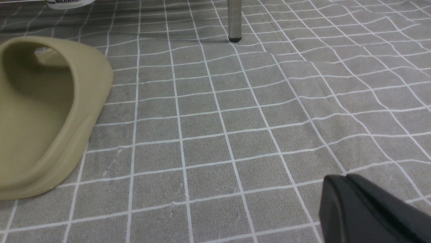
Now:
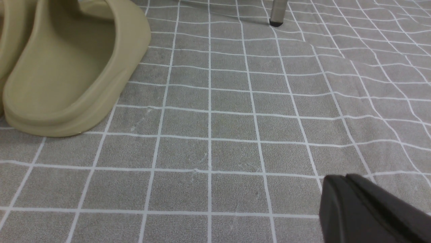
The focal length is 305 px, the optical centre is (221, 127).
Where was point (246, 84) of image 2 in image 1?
[214, 105]
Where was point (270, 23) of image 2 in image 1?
[229, 39]
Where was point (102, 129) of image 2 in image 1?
[74, 180]
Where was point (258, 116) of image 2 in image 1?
[229, 135]
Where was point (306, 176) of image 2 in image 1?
[284, 187]
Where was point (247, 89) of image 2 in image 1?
[216, 110]
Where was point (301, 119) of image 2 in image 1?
[272, 130]
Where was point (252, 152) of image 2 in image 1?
[228, 173]
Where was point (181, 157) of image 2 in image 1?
[157, 192]
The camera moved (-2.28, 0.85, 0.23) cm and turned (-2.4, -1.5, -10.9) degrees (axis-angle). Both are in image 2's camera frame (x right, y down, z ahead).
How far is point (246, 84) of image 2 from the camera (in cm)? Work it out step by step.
In image 1: (214, 105)
Lens distortion: small
Without the rotation = (214, 105) rotated by (2.4, 1.5, 10.9) degrees = (227, 92)
Parallax in x = 227 - 246 = -19 px
Pixels from centre = 227 - 221 = 6 px
Depth = (focal length * move right - pixels from centre * move ahead) / parallax = (305 * (-2.28) - 6 * 0.23) / (-19) = (-695.4 - 1.38) / (-19) = -696.78 / (-19) = 36.7 cm
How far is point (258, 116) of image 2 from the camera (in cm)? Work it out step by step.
In image 1: (229, 135)
Lens distortion: small
Without the rotation = (229, 135) rotated by (2.4, 1.5, 10.9) degrees = (236, 124)
Parallax in x = 236 - 258 = -22 px
Pixels from centre = 236 - 221 = 15 px
Depth = (focal length * move right - pixels from centre * move ahead) / parallax = (305 * (-2.28) - 15 * 0.23) / (-22) = (-695.4 - 3.45) / (-22) = -698.85 / (-22) = 31.8 cm
